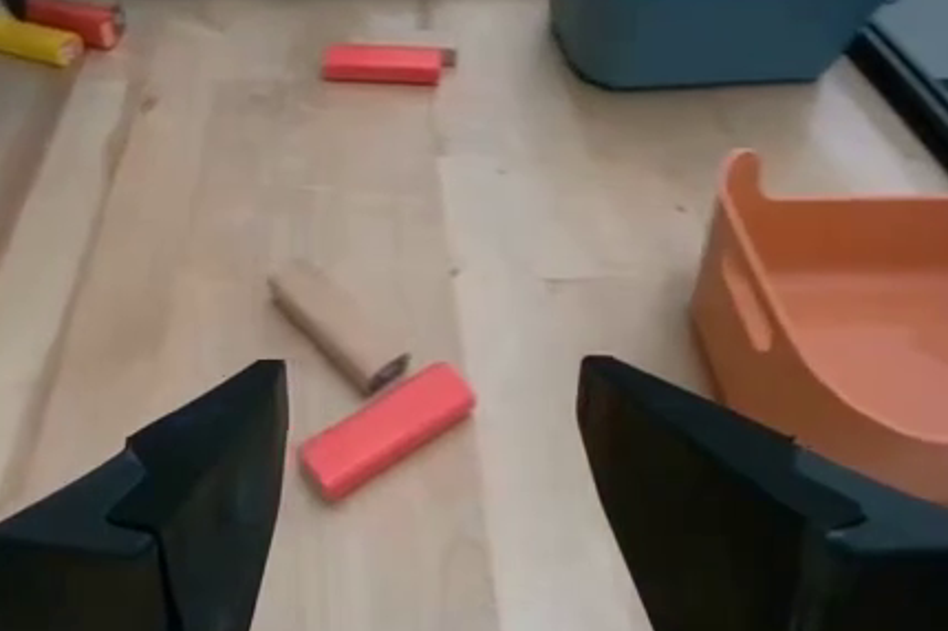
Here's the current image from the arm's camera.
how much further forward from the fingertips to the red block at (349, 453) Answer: 14.2 centimeters.
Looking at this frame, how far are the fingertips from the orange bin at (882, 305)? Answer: 33.5 centimeters.
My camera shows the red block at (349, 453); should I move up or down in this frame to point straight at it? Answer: Down.
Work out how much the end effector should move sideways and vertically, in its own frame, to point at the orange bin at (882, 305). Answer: Right: 23.8 centimeters, down: 8.3 centimeters.
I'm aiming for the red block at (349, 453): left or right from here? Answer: Left.
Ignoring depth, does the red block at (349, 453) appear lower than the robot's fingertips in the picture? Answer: Yes.
